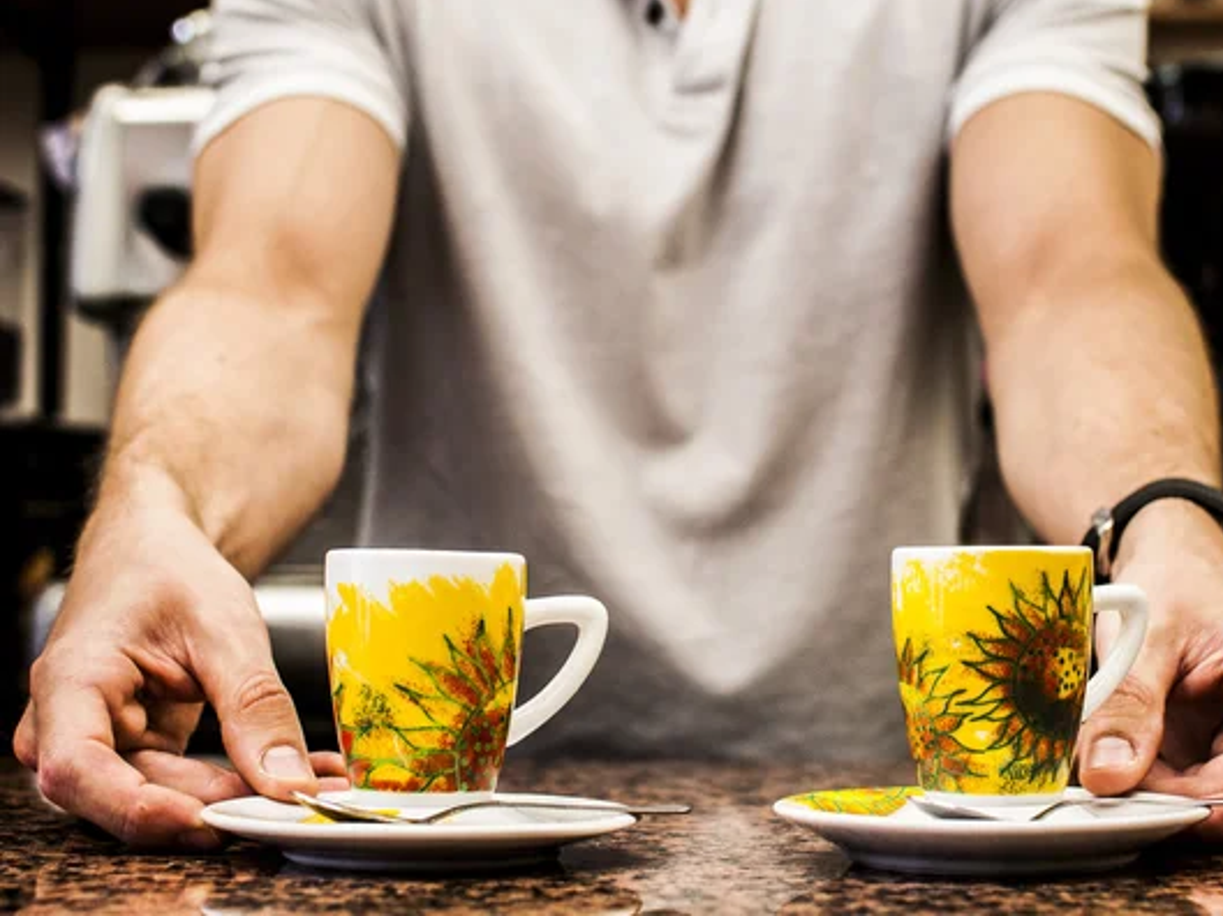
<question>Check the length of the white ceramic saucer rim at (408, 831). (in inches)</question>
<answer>Probably 4.7in.</answer>
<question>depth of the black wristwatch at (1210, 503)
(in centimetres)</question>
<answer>Close to 88.8cm.</answer>
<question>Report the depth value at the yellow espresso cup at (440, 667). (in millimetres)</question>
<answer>It's 755mm away.</answer>
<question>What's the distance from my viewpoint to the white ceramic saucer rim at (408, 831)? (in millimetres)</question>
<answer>Approximately 686mm.</answer>
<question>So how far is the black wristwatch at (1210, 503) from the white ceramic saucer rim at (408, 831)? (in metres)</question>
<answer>Best guess: 0.336m.</answer>
